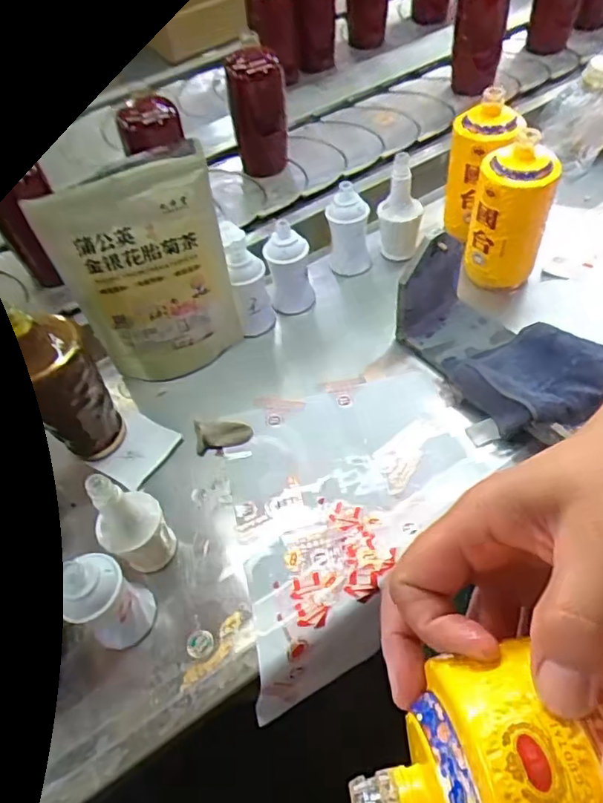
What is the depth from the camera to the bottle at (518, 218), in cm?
68.2
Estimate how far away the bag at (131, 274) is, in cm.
61.7
